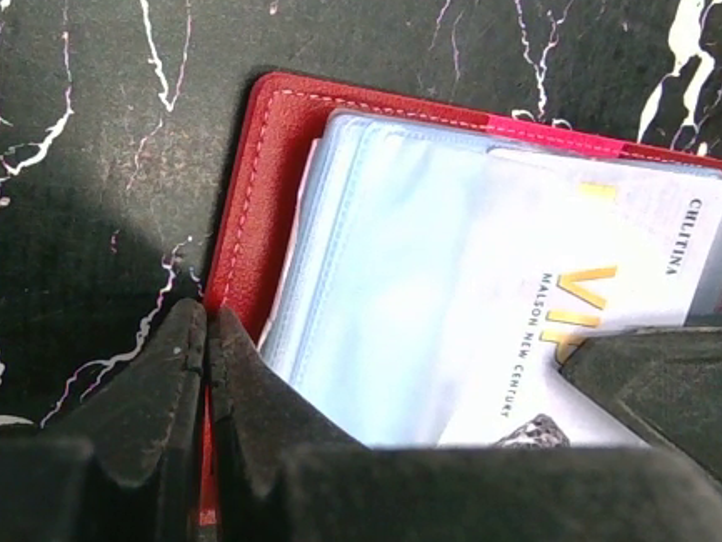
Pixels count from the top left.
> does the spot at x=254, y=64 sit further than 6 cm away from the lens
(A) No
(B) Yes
B
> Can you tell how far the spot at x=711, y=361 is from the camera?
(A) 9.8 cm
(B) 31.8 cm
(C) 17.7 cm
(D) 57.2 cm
C
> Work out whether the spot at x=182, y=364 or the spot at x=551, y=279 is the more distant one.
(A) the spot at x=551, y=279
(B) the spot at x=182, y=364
A
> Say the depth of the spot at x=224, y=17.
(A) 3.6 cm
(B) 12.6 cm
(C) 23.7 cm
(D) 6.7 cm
B
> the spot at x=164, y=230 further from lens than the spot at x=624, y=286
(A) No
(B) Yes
A
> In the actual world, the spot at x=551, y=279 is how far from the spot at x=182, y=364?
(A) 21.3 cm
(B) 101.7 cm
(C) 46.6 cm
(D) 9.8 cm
D
